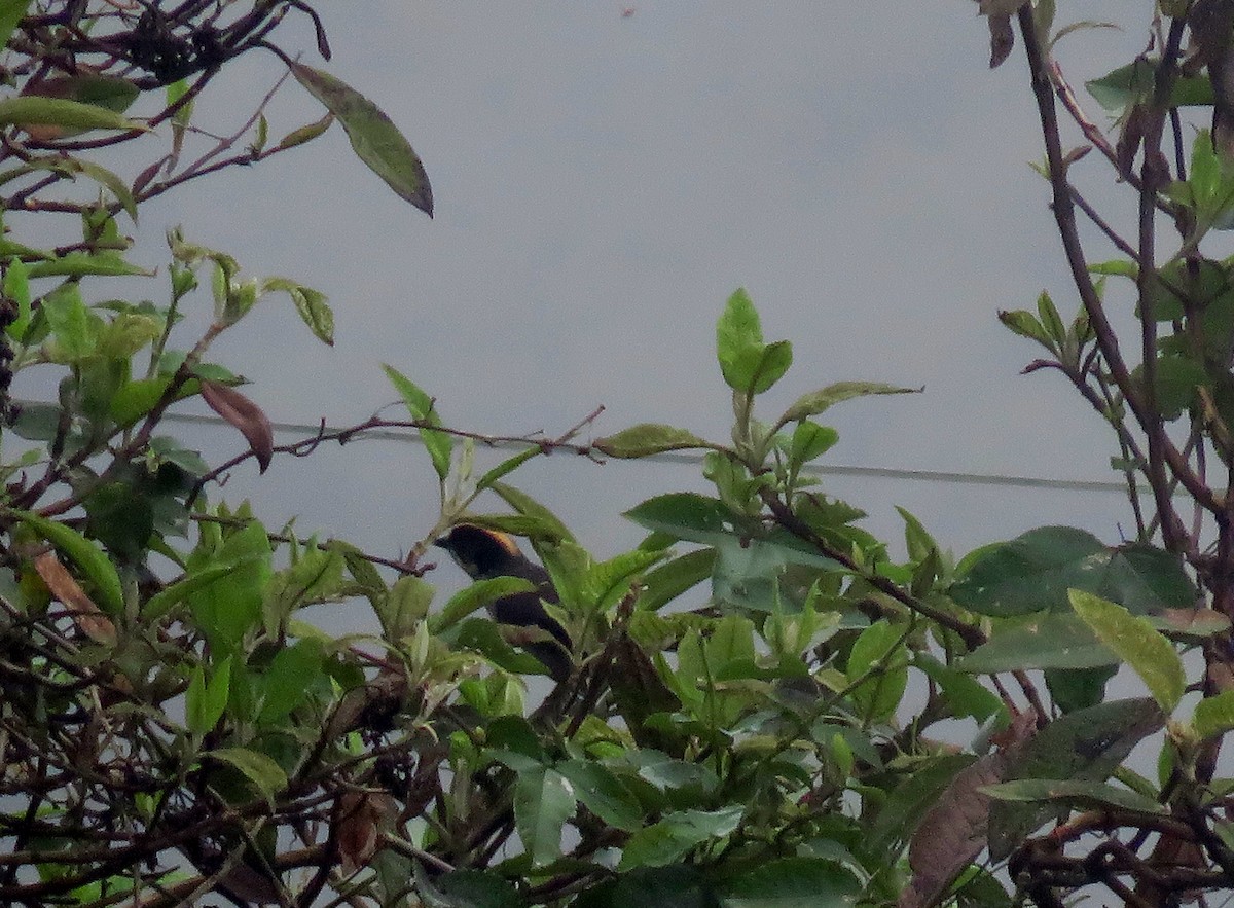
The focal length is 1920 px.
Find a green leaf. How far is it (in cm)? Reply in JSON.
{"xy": [1066, 569], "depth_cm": 140.4}
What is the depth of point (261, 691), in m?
1.500
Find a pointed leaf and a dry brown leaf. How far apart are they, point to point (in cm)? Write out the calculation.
Pointed leaf: pixel (1073, 794), depth: about 121.8 cm
Dry brown leaf: pixel (75, 600), depth: about 158.3 cm
Offset across the image: about 74.1 cm
Depth offset = 158.3 - 121.8 = 36.5 cm
Straight-line distance = sqrt(offset across the image^2 + depth offset^2) = sqrt(74.1^2 + 36.5^2) = 82.6 cm
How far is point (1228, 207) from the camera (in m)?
1.492
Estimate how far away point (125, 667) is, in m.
1.510
